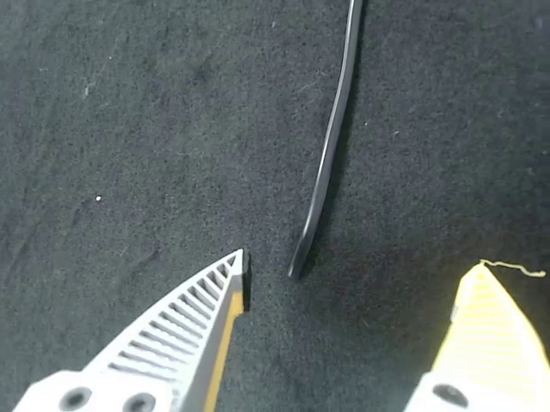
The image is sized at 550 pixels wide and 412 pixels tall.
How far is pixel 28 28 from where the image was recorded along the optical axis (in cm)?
19.6

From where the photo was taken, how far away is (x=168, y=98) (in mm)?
165

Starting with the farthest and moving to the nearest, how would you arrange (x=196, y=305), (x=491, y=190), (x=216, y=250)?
(x=216, y=250) > (x=491, y=190) > (x=196, y=305)

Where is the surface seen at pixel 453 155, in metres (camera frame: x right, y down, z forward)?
(0.061, -0.015, 0.127)

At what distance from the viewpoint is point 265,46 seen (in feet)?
0.503

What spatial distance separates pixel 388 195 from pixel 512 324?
54mm

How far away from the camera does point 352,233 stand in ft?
0.442

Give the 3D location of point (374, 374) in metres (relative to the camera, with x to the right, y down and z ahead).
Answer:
(0.035, 0.056, 0.128)

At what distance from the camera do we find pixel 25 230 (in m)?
0.182

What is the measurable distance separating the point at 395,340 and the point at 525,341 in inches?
1.80

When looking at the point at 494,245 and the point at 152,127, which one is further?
the point at 152,127

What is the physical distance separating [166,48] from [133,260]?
91 millimetres

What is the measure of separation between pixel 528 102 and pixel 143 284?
0.151 metres

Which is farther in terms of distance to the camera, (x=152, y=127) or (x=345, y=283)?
(x=152, y=127)

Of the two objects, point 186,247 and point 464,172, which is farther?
point 186,247

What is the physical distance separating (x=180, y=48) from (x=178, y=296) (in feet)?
0.360

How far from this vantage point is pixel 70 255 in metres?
0.172

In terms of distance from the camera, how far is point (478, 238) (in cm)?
12.3

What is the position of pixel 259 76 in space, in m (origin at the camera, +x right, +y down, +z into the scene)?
(-0.002, -0.048, 0.152)

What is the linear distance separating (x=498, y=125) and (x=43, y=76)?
195mm

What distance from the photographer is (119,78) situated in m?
0.174

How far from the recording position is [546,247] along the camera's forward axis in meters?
0.116

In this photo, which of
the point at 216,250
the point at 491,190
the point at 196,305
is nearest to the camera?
the point at 196,305
